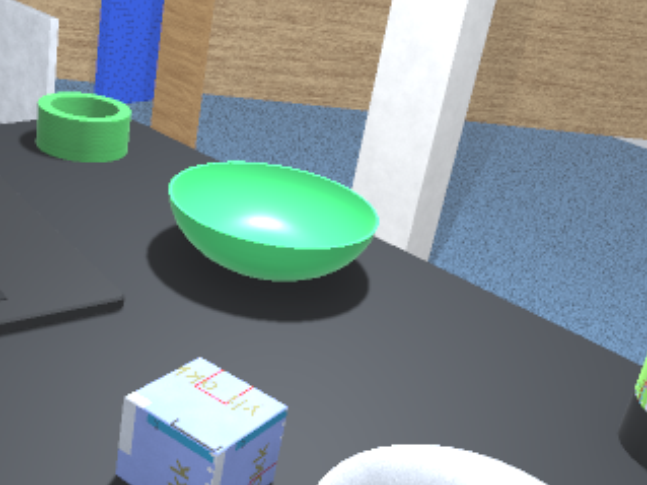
Which is nearer to us in this shot, the point at column 57, row 157 or the box near column 199, row 443? box near column 199, row 443
Is the camera closer to the point at column 449, row 421 than to the point at column 181, row 394? nope
Check if the point at column 291, row 368 is closer to camera than the point at column 457, row 471. nope
camera to the point at column 142, row 404 distance pls
(Unit: centimeters) Just the number. 51.4
What depth does the camera see the point at column 305, row 421 at? (Unit: centimeters) Just the number. 62.8
Any idea how far the box near column 199, row 443 is from the point at column 305, row 421? (Unit: centimeters) Just the number. 14.8
